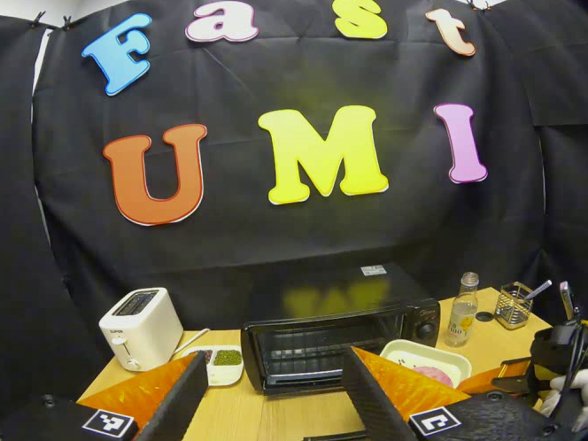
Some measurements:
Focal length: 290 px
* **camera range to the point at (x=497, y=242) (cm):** 76.4
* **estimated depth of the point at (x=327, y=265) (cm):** 73.5
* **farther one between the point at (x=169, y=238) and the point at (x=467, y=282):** point at (x=169, y=238)
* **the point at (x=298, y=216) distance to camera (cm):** 72.6
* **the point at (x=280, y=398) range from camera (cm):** 40.9
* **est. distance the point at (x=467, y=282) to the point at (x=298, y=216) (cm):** 44.1
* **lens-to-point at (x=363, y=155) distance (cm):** 73.6
